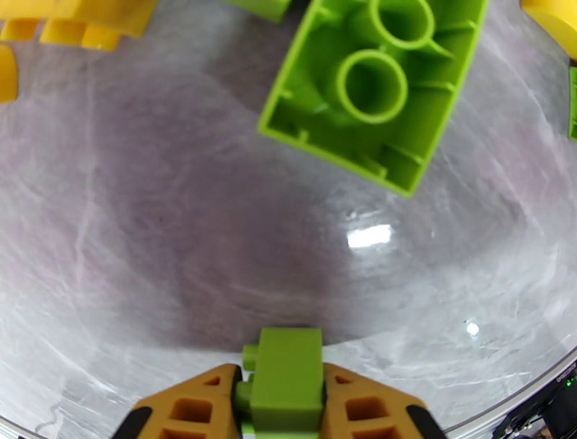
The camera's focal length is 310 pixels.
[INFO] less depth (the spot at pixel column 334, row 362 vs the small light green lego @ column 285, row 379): the small light green lego @ column 285, row 379
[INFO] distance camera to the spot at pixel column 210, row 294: 3.5 in
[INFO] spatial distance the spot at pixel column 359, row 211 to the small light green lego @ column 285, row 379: 1.9 in
